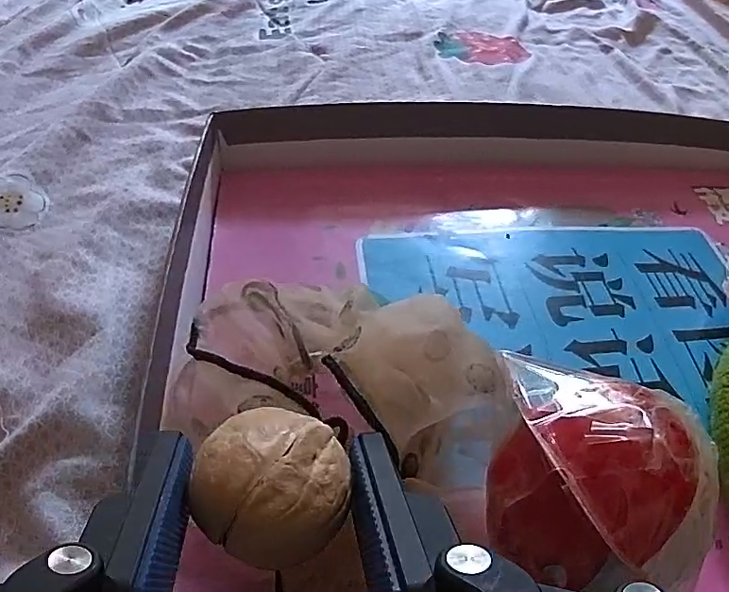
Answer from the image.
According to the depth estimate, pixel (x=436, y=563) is 78 mm from the camera.
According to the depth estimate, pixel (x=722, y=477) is 144 mm from the camera.
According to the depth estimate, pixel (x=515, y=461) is 103 mm from the camera.
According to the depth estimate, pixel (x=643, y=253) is 229 mm from the camera.
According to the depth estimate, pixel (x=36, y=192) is 230 mm from the camera.
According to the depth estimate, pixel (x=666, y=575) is 95 mm from the camera.
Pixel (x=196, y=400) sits 129 mm from the camera.
